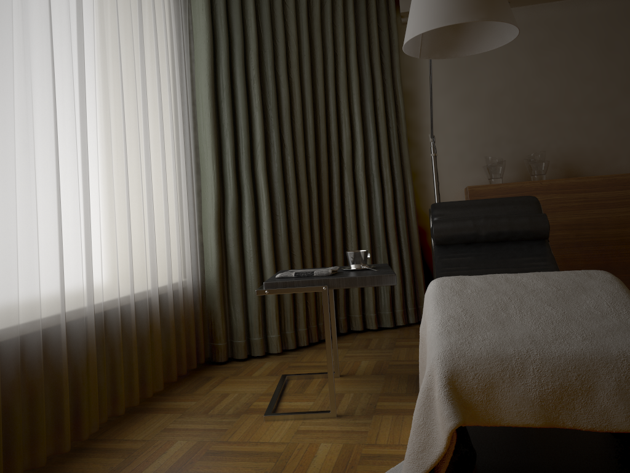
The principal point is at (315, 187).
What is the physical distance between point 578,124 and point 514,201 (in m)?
1.27

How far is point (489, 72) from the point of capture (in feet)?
12.8

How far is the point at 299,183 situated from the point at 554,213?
5.22ft

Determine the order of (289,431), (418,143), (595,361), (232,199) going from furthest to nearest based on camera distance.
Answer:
(418,143), (232,199), (289,431), (595,361)

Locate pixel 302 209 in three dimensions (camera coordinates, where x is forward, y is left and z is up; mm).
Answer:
(3308, 77, -131)

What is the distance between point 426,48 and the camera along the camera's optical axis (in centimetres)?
236

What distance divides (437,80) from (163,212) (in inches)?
91.2

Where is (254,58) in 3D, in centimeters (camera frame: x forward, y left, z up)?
(318, 35, 76)

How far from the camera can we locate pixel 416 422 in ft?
4.87

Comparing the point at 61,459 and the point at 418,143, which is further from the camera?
the point at 418,143

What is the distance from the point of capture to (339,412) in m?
2.10

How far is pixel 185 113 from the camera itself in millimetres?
2953

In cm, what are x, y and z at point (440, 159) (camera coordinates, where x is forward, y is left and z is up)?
(396, -92, 21)

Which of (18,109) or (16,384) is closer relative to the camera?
(16,384)

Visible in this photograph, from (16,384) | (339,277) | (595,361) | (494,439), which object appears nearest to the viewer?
(595,361)

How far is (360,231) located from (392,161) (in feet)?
1.79

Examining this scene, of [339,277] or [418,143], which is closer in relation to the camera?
[339,277]

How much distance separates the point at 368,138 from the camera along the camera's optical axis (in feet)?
12.0

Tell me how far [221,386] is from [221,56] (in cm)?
176

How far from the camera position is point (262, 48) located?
326 cm

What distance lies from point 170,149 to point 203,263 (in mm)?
687

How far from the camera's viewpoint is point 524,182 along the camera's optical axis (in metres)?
3.41

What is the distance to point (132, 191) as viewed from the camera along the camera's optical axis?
2387 millimetres
